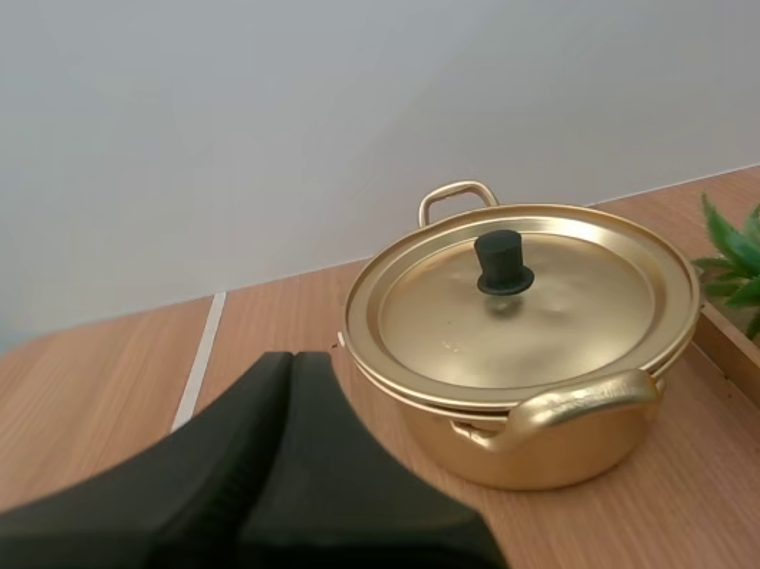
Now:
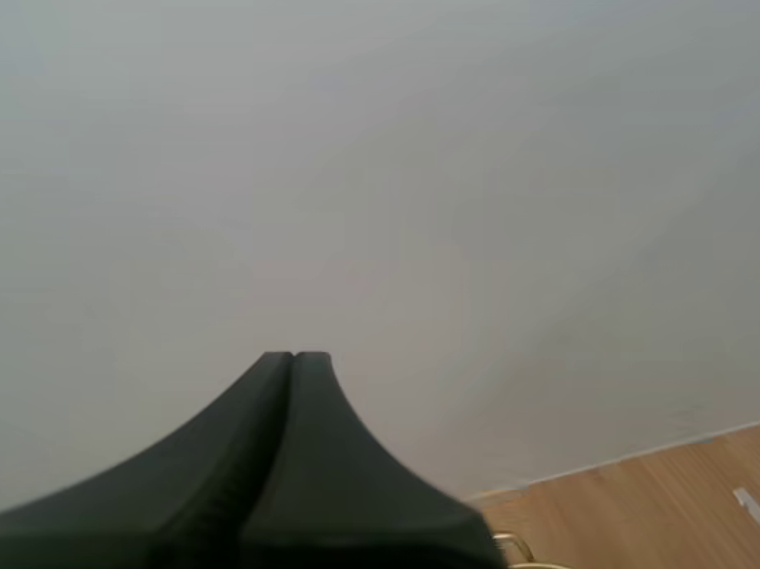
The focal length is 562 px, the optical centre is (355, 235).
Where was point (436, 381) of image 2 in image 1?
[396, 39]
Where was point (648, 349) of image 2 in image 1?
[652, 14]
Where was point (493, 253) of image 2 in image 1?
out of view
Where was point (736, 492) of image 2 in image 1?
out of view
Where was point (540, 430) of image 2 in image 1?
[525, 135]
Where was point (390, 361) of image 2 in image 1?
[340, 0]
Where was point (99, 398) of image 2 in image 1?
[12, 31]
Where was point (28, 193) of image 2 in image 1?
out of view
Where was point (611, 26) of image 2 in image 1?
out of view
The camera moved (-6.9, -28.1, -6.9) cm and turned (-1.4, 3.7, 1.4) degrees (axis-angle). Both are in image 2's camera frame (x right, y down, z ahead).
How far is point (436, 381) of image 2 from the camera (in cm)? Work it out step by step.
Same point in image 1: (396, 39)
Lens distortion: small
Without the rotation = (396, 39) rotated by (1.4, -3.7, -1.4) degrees = (355, 23)
Shift in y = 23 - 381 = -358 px
Pixels from centre = 23 - 235 = -212 px
Depth = (focal length * move down - pixels from centre * move ahead) / shift = (562 * (-28.1) - (-212) * (-6.9)) / (-358) = (-15792.2 - 1462.8) / (-358) = -17255 / (-358) = 48.2 cm
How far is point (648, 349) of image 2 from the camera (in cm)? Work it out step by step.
Same point in image 1: (652, 14)
Lens distortion: small
Without the rotation = (652, 14) rotated by (1.4, -3.7, -1.4) degrees = (604, -2)
Shift in y = -2 - 349 = -351 px
Pixels from centre = -2 - 235 = -237 px
Depth = (focal length * move down - pixels from centre * move ahead) / shift = (562 * (-28.1) - (-237) * (-6.9)) / (-351) = (-15792.2 - 1635.3) / (-351) = -17427.5 / (-351) = 49.7 cm
